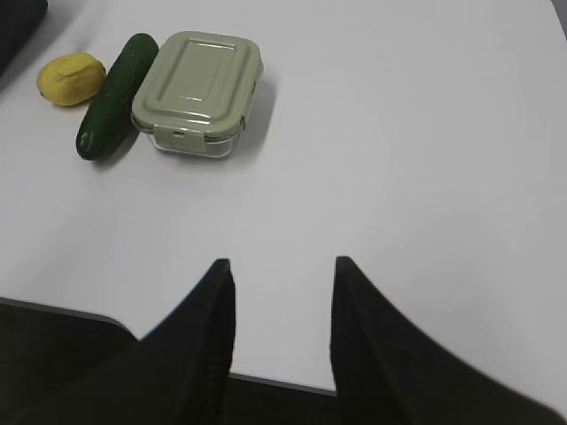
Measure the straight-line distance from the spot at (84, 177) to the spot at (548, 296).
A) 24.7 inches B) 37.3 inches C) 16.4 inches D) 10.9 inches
C
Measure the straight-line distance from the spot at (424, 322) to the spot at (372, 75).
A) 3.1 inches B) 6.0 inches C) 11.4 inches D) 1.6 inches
C
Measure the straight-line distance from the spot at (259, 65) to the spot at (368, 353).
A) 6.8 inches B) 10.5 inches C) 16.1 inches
C
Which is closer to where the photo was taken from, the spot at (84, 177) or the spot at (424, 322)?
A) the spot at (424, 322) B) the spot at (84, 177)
A
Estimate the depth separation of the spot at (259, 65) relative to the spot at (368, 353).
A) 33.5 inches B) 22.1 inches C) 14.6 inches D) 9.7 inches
C
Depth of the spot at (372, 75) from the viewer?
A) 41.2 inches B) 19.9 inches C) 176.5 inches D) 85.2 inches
B
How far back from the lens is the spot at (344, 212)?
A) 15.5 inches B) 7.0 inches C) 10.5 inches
A
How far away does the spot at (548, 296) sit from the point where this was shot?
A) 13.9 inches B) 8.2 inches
A
